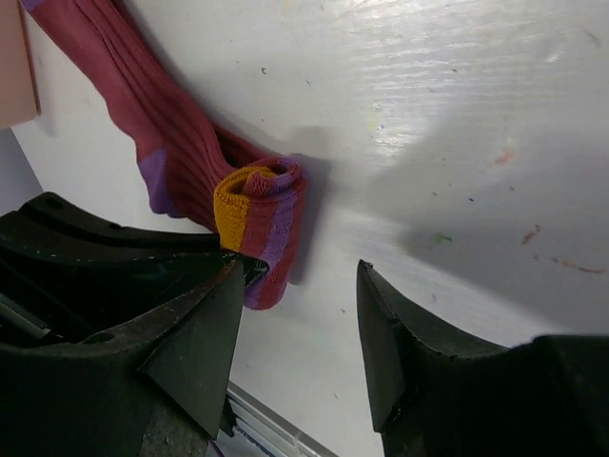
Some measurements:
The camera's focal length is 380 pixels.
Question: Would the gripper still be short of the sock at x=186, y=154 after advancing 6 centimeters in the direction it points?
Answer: Yes.

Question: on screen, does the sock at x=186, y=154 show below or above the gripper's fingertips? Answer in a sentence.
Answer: In the image, the sock at x=186, y=154 is above the gripper's fingertips.

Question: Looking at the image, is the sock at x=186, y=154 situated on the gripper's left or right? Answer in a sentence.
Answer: The sock at x=186, y=154 lies to the gripper's left.

